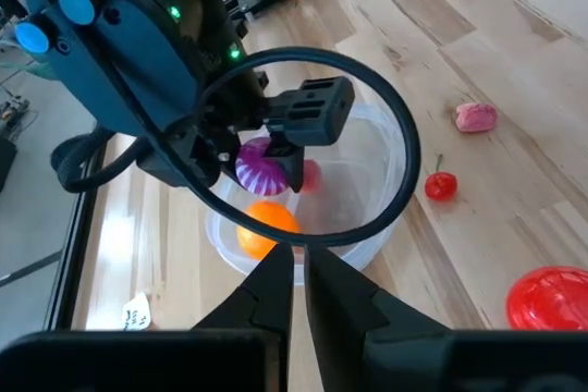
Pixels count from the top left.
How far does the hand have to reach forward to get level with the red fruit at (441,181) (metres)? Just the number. 0.165
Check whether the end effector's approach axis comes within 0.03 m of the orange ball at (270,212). no
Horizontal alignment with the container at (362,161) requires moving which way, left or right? right
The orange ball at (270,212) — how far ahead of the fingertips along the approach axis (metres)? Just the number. 0.179
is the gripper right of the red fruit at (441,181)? no
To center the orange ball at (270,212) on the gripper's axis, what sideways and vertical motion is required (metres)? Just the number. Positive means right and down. (-0.012, 0.057)
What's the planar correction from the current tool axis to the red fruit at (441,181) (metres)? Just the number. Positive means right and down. (0.121, 0.024)
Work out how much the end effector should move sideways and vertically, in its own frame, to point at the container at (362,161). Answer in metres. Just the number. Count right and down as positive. (0.074, 0.025)
